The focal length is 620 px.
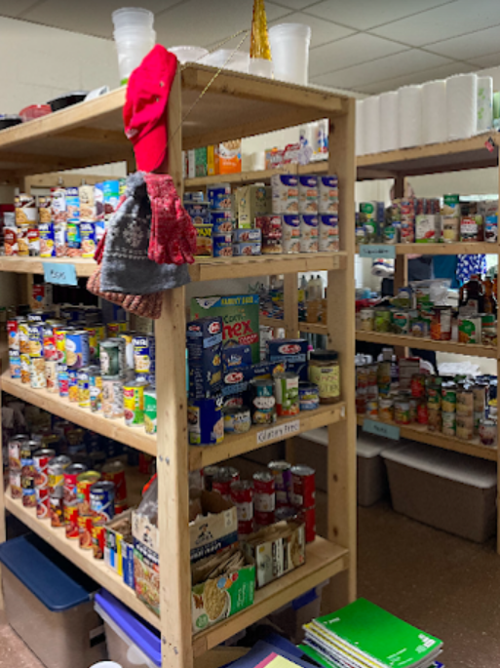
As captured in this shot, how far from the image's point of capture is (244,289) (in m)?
2.51

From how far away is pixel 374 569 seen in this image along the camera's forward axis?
9.16ft

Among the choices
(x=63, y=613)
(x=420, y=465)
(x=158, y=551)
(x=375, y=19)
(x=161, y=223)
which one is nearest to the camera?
(x=161, y=223)

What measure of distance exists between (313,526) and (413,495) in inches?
53.0

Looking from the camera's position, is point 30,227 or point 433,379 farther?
point 433,379

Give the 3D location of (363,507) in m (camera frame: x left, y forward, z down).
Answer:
(-0.62, 3.43, 0.96)

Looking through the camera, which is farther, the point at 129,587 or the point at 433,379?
the point at 433,379

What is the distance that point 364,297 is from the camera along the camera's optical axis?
4.77 m

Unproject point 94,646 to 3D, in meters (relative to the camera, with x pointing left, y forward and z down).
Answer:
(0.52, 2.07, 1.04)

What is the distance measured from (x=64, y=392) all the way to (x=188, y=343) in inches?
26.8

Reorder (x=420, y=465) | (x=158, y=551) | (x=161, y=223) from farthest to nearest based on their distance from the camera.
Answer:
(x=420, y=465) > (x=158, y=551) > (x=161, y=223)

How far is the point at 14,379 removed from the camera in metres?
2.39

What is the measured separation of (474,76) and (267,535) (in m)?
2.38

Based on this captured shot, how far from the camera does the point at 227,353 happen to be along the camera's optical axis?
1794mm

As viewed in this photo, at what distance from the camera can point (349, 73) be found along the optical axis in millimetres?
5637

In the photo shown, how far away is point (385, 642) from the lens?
67.6 inches

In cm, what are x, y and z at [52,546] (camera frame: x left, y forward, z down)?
(76, 238, 81)

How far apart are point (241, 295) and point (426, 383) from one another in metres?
1.79

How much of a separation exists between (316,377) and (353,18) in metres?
3.24

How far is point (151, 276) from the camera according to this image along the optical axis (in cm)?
140

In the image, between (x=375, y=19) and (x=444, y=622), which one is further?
(x=375, y=19)

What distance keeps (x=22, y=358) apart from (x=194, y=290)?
0.69m

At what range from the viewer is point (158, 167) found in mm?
1442
